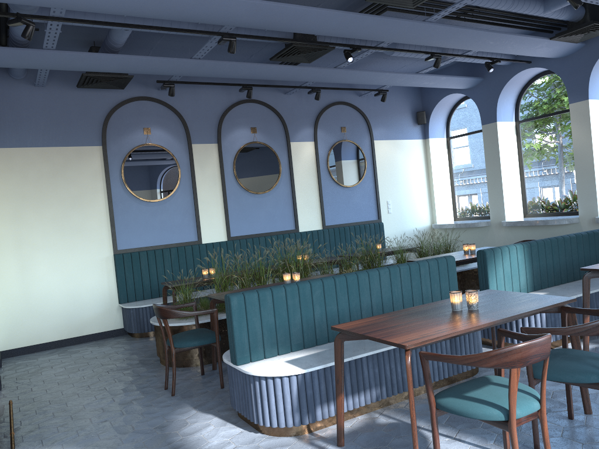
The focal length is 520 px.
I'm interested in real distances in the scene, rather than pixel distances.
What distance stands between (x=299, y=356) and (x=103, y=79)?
4747mm

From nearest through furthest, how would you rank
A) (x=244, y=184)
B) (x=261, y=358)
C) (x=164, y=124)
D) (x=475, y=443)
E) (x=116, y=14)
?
1. (x=475, y=443)
2. (x=261, y=358)
3. (x=116, y=14)
4. (x=164, y=124)
5. (x=244, y=184)

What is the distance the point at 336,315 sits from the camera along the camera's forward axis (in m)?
4.03

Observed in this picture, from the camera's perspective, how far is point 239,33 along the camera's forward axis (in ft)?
19.7

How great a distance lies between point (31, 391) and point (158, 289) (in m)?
2.63

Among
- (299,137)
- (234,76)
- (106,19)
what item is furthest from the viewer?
(299,137)

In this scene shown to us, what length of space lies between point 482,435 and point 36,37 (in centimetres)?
639

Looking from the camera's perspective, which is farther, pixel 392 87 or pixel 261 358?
pixel 392 87

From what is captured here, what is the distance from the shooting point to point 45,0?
418 cm

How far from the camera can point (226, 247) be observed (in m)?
8.06

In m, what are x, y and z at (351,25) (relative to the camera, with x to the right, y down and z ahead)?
(0.56, -2.11, 5.50)

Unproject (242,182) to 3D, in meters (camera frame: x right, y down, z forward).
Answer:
(-0.91, -0.68, 8.30)

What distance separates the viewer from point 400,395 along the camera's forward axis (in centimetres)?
386

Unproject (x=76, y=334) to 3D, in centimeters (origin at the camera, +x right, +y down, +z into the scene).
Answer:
(-302, 149, 703)

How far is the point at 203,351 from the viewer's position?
5.35 metres

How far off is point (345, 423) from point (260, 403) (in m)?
0.61

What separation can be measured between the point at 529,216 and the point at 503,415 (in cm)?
729

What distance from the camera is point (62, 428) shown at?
3.99 metres

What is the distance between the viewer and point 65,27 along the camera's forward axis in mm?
6053

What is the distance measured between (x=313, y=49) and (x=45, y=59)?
3.06 meters

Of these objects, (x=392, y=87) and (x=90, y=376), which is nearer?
(x=90, y=376)

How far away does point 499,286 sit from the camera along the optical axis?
4.97 m
